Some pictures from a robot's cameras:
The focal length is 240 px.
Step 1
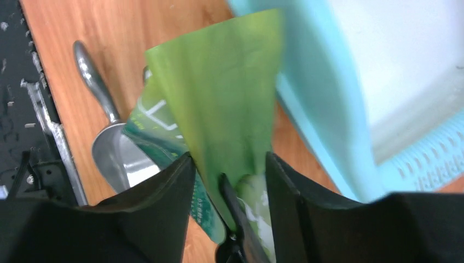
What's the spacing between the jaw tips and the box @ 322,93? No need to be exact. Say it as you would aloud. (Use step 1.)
five inches
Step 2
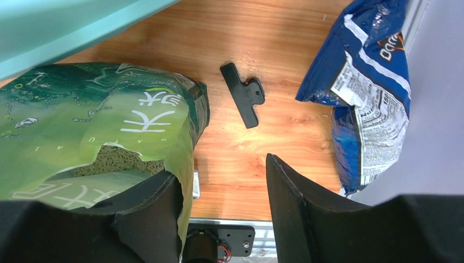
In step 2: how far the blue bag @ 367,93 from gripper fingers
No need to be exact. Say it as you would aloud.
six inches
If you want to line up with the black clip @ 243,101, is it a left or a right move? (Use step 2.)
right
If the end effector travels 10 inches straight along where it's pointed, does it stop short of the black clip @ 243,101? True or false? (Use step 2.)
false
